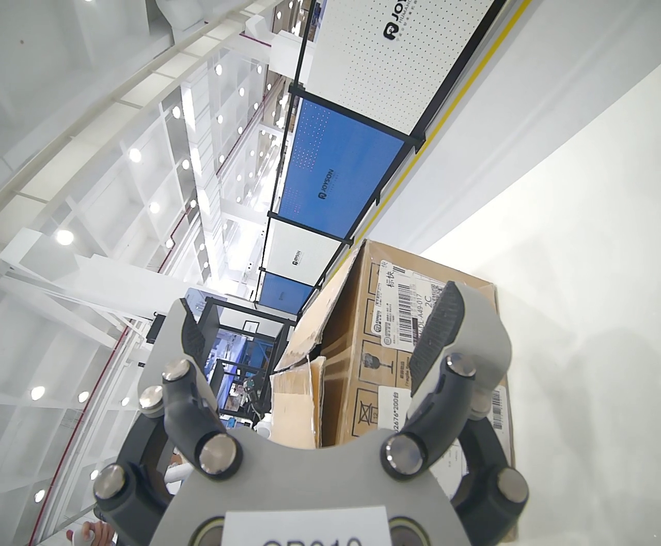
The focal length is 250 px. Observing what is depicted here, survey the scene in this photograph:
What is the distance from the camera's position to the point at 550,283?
210mm

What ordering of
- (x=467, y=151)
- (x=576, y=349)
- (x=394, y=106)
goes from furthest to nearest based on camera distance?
(x=394, y=106)
(x=467, y=151)
(x=576, y=349)

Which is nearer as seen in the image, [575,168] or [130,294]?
[575,168]

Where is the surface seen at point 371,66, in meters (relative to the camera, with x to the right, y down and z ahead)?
(0.407, -1.556, 1.660)

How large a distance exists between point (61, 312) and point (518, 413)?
18.407ft

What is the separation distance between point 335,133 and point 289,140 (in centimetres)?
44.1

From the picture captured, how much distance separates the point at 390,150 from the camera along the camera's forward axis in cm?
217.3

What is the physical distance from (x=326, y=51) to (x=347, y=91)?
299mm

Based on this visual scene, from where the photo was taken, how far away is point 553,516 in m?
0.160

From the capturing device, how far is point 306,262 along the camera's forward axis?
3724 mm

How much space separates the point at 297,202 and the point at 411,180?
1.305m

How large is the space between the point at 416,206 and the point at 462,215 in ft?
1.933

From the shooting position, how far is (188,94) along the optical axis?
489.3 centimetres

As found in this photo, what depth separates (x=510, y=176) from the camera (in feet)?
3.387

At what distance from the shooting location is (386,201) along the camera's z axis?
8.261 ft

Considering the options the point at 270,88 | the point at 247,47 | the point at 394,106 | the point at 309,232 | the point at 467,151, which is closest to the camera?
the point at 467,151

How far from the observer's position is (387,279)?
0.747 feet

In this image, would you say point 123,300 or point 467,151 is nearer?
point 467,151

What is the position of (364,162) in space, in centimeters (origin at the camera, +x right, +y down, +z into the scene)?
(46.6, -113.9, 231.3)

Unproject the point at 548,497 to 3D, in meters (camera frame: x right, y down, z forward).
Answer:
(0.175, 0.156, 0.168)

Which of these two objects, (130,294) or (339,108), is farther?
(130,294)

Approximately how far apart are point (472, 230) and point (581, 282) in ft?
0.512

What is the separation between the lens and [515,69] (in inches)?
43.90
